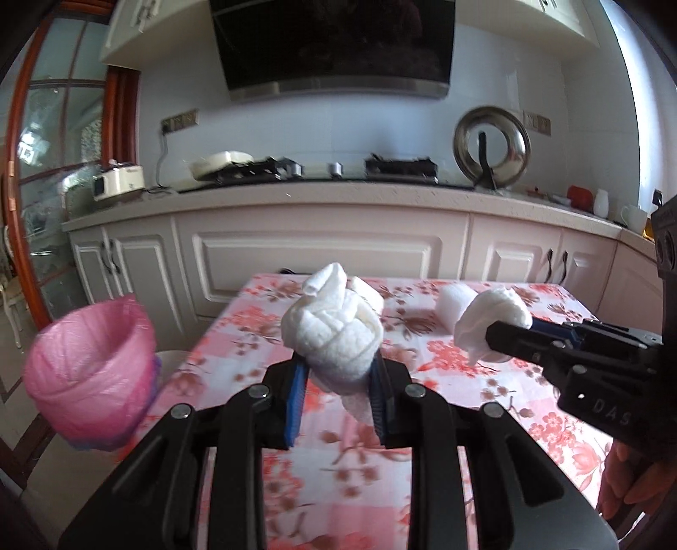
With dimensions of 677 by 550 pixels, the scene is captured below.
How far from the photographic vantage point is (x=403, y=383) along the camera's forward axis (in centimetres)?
8.4

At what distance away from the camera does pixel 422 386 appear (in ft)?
0.26

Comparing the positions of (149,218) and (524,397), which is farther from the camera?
(149,218)

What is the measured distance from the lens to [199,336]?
763 mm

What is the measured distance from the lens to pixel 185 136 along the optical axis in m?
1.01

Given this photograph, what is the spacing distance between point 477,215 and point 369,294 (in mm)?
321

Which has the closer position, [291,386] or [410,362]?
[291,386]

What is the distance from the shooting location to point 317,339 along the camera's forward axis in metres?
0.10

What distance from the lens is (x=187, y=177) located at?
1.10m

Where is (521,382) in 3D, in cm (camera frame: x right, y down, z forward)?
(24.6, 13.9, 26.5)

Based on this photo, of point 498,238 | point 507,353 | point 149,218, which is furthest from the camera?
point 149,218

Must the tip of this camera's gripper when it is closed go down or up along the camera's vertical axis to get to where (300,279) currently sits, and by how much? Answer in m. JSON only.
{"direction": "up", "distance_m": 0.033}

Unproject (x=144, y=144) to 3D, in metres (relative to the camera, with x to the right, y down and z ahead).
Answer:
(-1.098, -0.759, 1.033)

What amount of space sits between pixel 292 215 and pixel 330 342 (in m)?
0.50

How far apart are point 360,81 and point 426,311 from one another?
2.885ft

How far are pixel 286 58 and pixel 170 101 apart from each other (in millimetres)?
732

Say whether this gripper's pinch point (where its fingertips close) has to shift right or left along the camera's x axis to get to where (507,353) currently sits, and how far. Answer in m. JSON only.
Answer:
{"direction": "right", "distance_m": 0.097}

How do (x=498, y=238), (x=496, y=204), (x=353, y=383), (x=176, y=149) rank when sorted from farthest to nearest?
1. (x=176, y=149)
2. (x=498, y=238)
3. (x=496, y=204)
4. (x=353, y=383)

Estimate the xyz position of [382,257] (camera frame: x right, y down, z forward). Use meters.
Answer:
(0.100, -0.046, 0.580)

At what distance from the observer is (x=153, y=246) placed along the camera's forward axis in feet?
2.10

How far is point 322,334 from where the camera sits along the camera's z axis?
96 millimetres

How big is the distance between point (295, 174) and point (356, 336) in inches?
23.12

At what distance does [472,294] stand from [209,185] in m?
0.76

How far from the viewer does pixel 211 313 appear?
27.98 inches

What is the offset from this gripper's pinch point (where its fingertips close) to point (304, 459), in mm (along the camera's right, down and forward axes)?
(-31, 137, 73)

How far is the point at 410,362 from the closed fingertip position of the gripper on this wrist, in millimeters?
231
